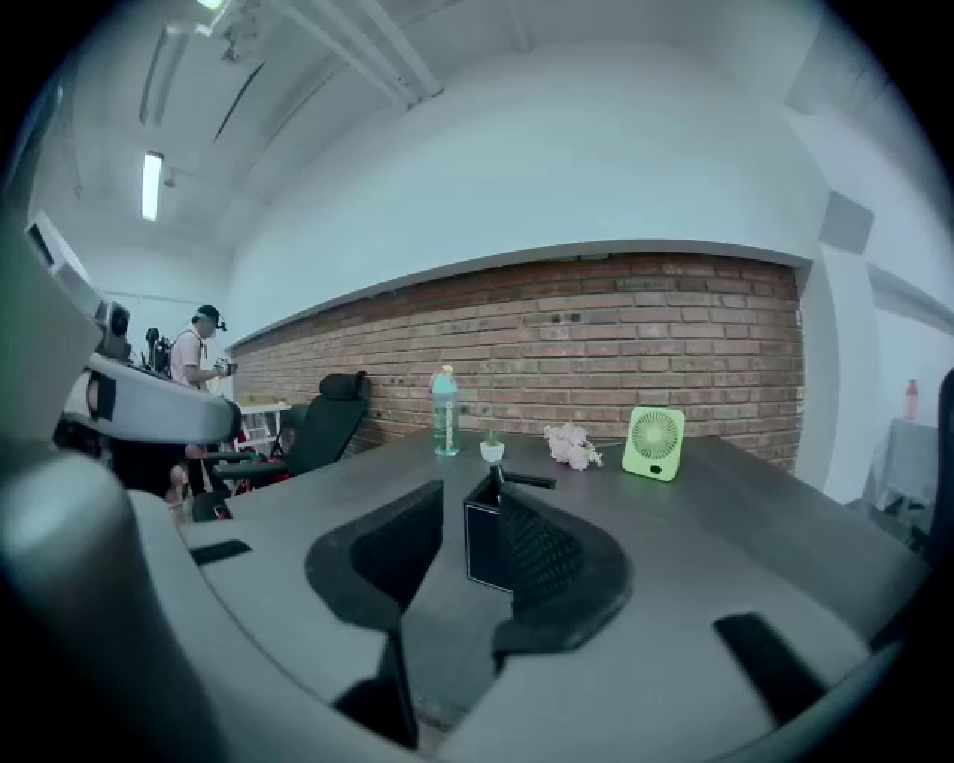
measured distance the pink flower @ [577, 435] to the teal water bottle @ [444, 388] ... 39.8 centimeters
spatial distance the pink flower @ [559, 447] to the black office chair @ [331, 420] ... 103.6 centimeters
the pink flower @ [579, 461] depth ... 52.0 centimeters
